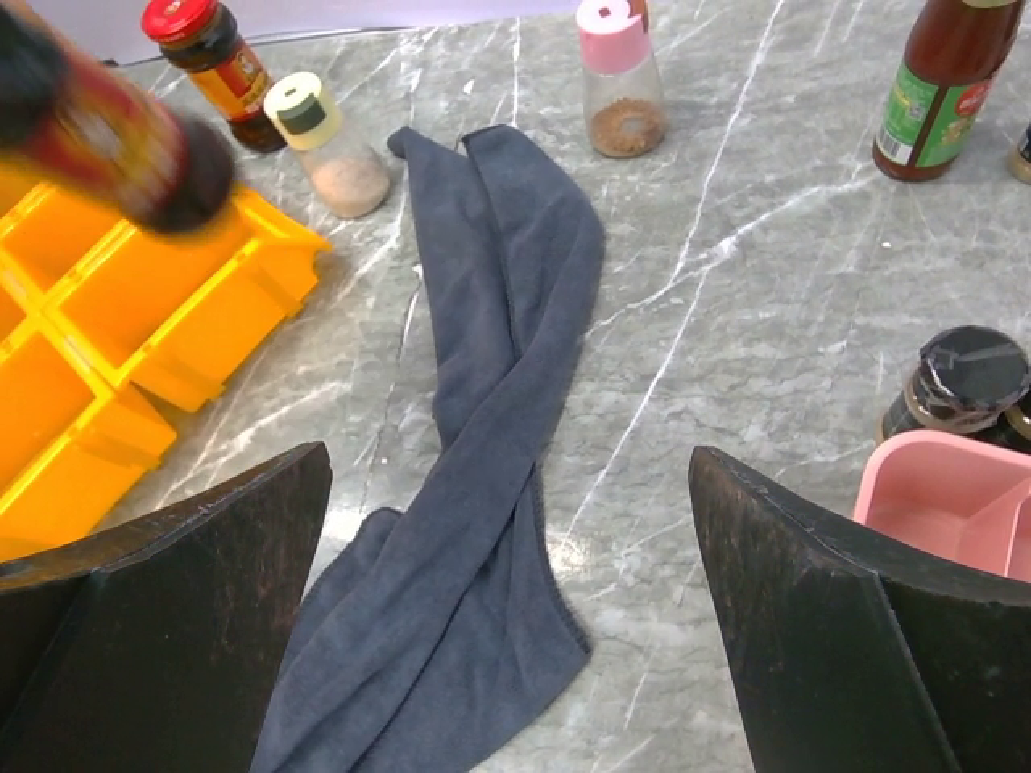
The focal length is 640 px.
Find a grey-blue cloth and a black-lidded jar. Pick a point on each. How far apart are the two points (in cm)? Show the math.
Grey-blue cloth: at (435, 643), depth ~ 36.9 cm
Black-lidded jar: at (972, 374), depth ~ 26.9 cm
Gap in the image plane ~ 29.0 cm
Depth gap = 36.9 - 26.9 = 10.0 cm
Straight-line distance = sqrt(gap in the image plane**2 + depth gap**2) = sqrt(29.0**2 + 10.0**2) = 30.7 cm
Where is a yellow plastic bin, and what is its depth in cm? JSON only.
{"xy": [81, 438], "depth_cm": 41.9}
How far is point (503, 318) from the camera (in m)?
0.45
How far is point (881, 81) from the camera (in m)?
0.47
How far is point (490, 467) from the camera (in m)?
0.40
